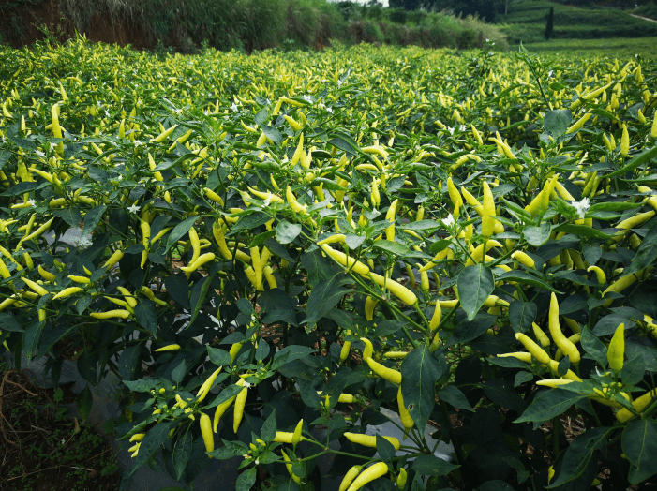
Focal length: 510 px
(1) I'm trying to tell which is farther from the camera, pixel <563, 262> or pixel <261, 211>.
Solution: Pixel <563, 262>
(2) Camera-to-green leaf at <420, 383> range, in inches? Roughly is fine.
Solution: 19 in
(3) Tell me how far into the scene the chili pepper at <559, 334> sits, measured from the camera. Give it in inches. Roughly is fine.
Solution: 20 in
